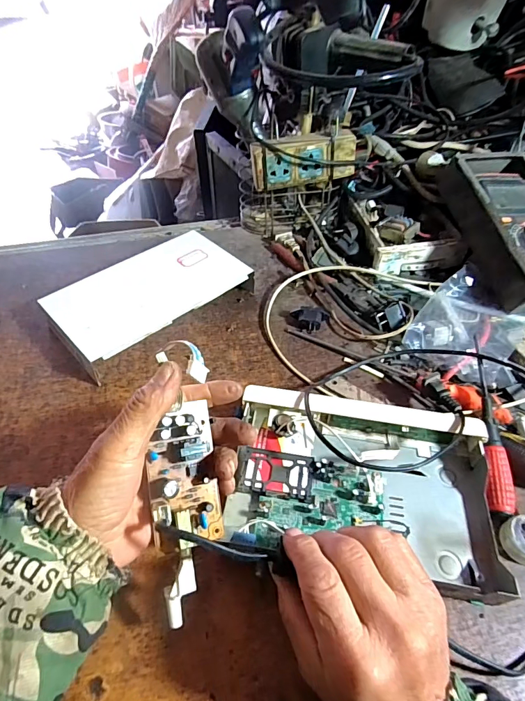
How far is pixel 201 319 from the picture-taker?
0.500 metres

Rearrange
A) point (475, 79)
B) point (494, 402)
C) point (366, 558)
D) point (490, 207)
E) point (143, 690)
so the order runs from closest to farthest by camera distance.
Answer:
point (366, 558) < point (143, 690) < point (494, 402) < point (490, 207) < point (475, 79)

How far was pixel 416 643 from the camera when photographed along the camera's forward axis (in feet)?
0.689

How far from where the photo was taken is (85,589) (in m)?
0.230

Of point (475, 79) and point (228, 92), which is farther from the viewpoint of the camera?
point (475, 79)

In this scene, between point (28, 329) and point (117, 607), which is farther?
point (28, 329)

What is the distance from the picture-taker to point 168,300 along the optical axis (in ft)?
1.563

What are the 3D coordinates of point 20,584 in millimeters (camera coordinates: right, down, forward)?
(-125, 121, 210)

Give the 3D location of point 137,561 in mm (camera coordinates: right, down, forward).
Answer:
(-98, 167, 320)

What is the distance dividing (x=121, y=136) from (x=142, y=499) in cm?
271.0

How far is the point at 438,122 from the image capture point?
66.8 centimetres

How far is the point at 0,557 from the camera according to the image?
0.212 m

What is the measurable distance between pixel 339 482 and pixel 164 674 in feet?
0.617

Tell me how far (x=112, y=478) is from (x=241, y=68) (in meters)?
0.520

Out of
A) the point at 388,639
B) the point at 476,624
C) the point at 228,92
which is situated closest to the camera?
the point at 388,639

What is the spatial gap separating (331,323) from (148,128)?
229.2 cm

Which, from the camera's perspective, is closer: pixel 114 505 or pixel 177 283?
pixel 114 505

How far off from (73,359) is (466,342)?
44.3cm

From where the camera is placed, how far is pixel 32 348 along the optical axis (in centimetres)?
46.6

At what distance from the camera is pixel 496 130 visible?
0.676 metres

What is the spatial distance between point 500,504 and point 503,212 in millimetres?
354

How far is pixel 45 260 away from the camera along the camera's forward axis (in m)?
0.578

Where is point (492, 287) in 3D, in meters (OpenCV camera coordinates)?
(0.277, -0.076, 0.489)
